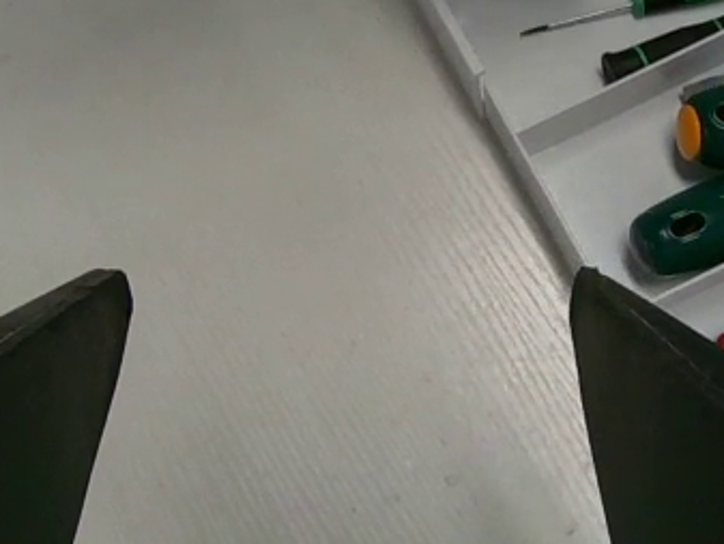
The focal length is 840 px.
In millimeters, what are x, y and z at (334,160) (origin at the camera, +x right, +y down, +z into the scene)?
(-12, -50, 370)

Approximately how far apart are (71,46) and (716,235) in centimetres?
31.1

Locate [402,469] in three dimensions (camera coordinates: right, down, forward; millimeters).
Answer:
(16, 76, 332)

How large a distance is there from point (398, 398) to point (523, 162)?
0.10 m

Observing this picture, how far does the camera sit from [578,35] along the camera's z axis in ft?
1.17

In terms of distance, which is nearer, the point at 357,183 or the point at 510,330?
the point at 510,330

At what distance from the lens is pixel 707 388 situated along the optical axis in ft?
0.30

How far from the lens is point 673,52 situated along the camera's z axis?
33.6 centimetres

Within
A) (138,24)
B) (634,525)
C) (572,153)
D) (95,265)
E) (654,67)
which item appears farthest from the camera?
(138,24)

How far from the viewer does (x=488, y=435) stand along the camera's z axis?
1.078 feet

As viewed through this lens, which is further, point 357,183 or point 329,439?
point 357,183

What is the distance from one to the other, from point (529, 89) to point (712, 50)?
75 millimetres

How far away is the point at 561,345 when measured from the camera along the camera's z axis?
0.33 meters

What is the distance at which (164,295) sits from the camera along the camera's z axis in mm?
370

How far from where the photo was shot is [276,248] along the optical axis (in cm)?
36.5

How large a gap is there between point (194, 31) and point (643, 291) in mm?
239

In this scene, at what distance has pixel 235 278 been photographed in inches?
14.38

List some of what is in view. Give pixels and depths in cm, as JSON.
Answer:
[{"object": "table", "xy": [127, 59], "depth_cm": 40.4}]
